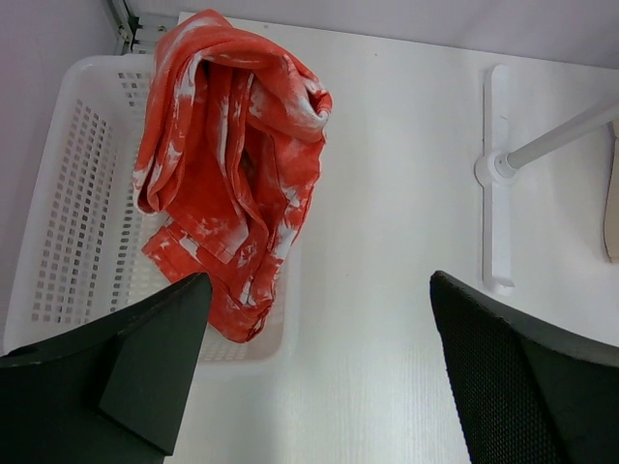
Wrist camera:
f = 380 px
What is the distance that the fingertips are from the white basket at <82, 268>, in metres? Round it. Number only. 0.38
